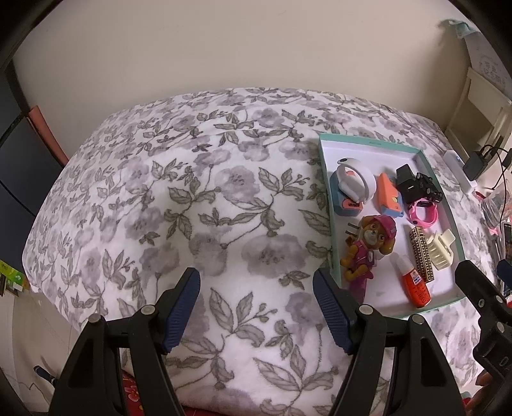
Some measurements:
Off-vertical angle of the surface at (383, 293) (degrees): 90 deg
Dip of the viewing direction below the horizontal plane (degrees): 56 deg
